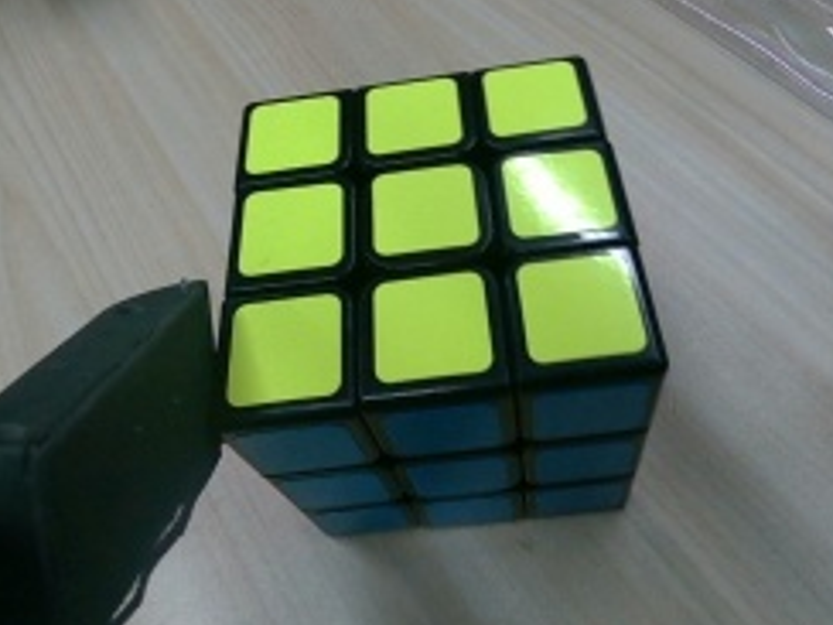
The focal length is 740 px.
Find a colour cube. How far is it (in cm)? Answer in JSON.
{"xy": [442, 336], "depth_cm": 8.1}
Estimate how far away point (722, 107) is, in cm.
18.6
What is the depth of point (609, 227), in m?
0.086
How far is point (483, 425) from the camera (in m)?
0.084
